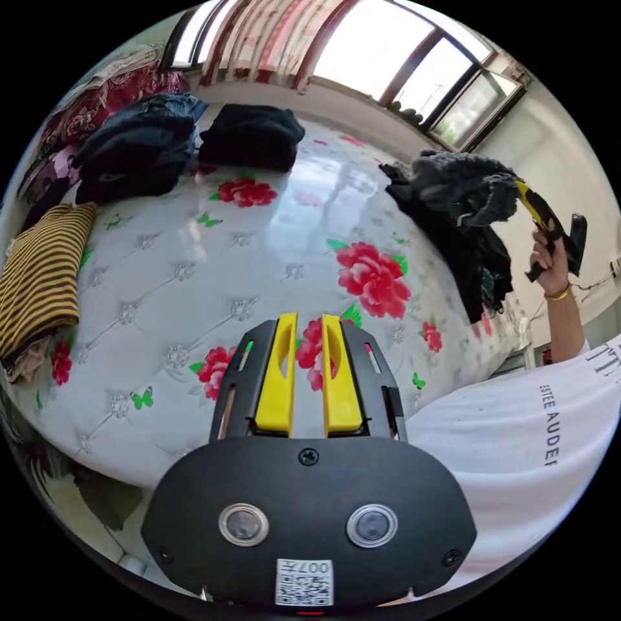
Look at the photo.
Operator: Of the surface at [212, 244] and the surface at [169, 261], which sits deeper in the scene?
Robot: The surface at [212, 244].
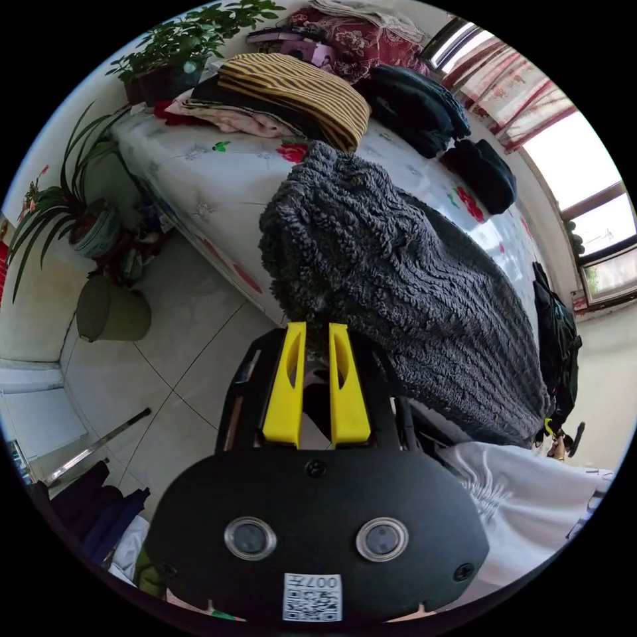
Operator: Of the surface at [457, 196] and the surface at [259, 192], which sits deeper in the scene?
Robot: The surface at [457, 196].
